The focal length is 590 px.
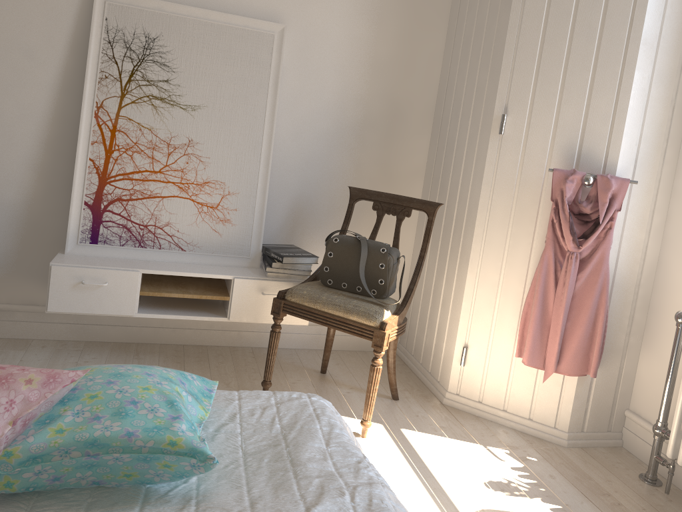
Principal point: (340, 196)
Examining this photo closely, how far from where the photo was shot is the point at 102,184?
2.60 m

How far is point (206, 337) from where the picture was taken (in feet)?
9.58

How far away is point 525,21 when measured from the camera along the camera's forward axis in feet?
8.05

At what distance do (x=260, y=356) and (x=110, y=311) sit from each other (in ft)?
2.52

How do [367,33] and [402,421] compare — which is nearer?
[402,421]

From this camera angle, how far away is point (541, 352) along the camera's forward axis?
93.9 inches

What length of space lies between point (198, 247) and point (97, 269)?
458 mm

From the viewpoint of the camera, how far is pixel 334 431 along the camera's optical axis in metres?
1.22

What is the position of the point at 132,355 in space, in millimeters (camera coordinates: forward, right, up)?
(2681, -953, -724)

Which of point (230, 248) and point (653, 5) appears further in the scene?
point (230, 248)

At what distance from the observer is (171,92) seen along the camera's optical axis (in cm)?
267

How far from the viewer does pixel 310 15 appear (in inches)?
113

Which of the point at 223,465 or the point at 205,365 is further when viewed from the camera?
the point at 205,365

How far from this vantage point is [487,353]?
8.40 feet

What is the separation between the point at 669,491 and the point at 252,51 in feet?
8.09

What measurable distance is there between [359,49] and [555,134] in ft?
3.52

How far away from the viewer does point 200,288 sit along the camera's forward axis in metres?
2.67

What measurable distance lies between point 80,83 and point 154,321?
1158 mm

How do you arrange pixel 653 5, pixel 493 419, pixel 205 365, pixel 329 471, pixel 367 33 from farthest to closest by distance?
pixel 367 33, pixel 205 365, pixel 493 419, pixel 653 5, pixel 329 471

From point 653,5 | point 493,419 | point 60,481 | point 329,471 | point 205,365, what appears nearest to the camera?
point 60,481

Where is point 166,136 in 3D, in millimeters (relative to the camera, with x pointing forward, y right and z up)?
(2670, -794, 274)

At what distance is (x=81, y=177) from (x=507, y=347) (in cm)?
199

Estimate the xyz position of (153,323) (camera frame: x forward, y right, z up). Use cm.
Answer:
(285, -91, -61)
